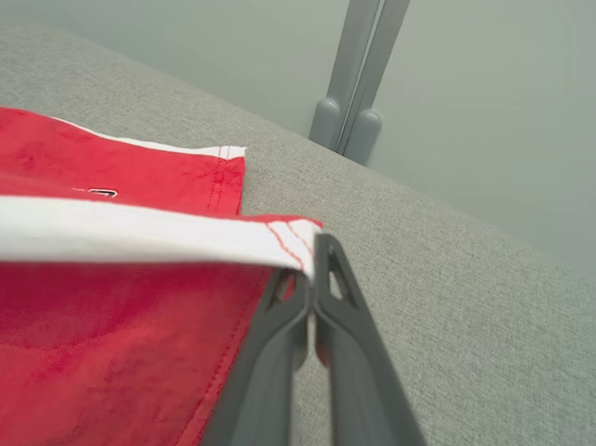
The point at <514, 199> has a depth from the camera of 0.597 meters.
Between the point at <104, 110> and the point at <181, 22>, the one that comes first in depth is the point at <104, 110>.
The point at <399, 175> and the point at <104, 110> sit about 0.479 meters from each other.
